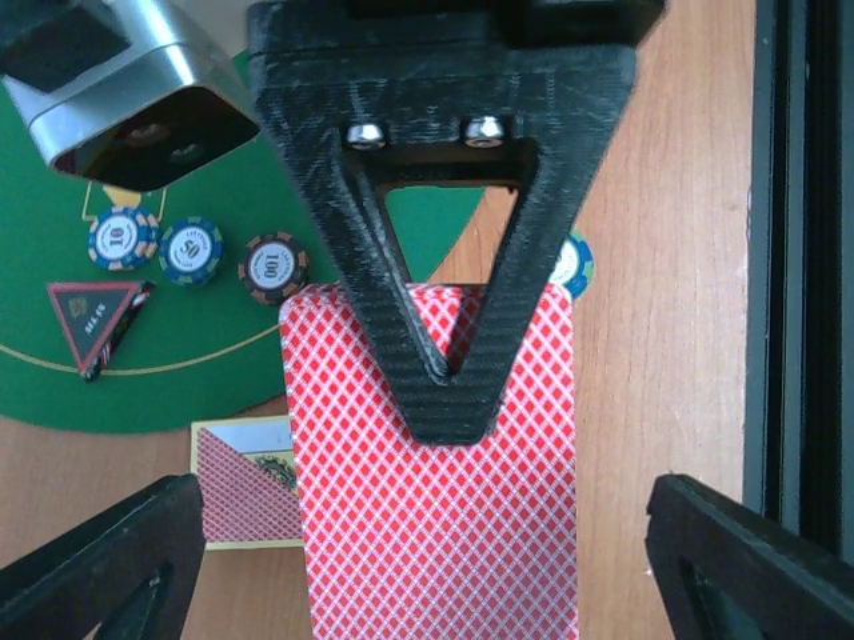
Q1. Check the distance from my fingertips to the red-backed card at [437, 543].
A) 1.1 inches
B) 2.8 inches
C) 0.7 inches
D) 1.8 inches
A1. A

